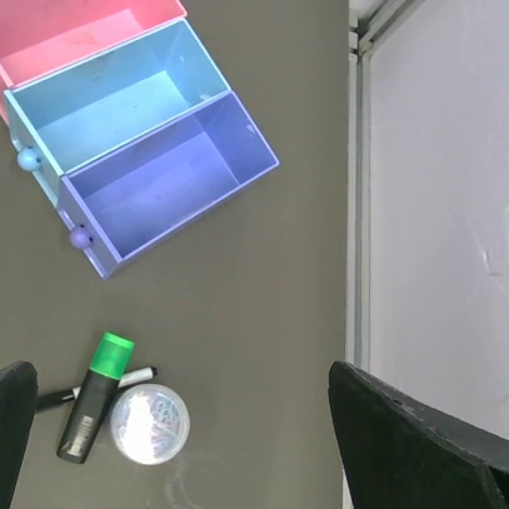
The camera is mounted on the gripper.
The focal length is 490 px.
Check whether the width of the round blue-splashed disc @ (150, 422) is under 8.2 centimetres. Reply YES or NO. YES
